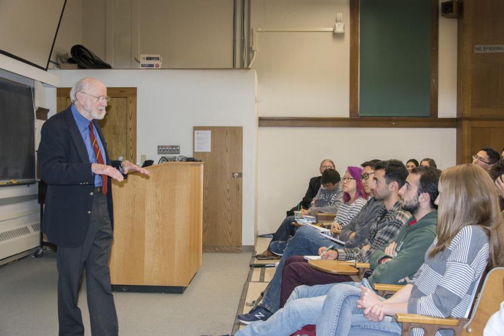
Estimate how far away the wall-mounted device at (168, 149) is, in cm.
630.9
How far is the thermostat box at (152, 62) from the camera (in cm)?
657.0
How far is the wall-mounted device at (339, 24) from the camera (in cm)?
727.0
